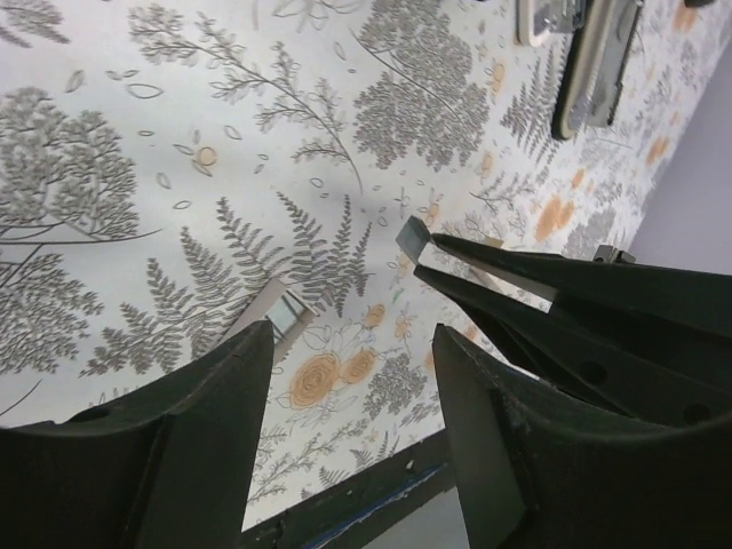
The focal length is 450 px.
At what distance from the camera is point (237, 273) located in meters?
0.209

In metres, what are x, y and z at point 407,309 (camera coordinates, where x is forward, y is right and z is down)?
(0.326, 0.037, 0.022)

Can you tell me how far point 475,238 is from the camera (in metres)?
0.353

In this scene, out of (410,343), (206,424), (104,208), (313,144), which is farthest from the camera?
(410,343)

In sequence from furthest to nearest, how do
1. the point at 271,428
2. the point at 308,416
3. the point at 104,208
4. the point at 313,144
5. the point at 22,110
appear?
the point at 308,416
the point at 271,428
the point at 313,144
the point at 104,208
the point at 22,110

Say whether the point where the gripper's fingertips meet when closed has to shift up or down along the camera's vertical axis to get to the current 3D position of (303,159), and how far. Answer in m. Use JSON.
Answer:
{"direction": "up", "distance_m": 0.073}

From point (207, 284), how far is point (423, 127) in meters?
0.149

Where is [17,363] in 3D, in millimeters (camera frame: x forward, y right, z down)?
(159, -122, 30)

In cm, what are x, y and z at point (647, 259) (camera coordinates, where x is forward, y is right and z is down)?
(73.8, 48.3, -3.3)

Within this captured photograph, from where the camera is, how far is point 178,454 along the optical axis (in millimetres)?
71

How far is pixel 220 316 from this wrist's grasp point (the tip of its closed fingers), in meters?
0.089

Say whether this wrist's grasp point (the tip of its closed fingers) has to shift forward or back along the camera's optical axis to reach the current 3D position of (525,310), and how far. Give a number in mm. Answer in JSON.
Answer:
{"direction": "forward", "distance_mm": 28}

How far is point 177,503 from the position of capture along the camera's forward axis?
0.234 feet

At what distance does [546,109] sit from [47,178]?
0.334 meters

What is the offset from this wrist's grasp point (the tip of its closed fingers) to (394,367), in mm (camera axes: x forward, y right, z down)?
(199, 30, 51)

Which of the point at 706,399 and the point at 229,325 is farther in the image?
the point at 229,325

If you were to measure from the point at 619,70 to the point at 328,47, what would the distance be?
25.3 cm

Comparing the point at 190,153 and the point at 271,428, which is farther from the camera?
the point at 271,428

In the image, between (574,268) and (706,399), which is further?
(574,268)

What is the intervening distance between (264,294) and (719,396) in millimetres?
181

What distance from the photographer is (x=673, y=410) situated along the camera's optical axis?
0.145 metres

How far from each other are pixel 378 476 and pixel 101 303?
321mm

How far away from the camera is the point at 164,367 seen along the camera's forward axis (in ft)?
0.664

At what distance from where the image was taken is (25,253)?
14.7 cm

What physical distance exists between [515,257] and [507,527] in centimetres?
12.3

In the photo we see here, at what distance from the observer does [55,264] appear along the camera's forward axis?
0.505ft

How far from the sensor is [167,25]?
5.82 inches
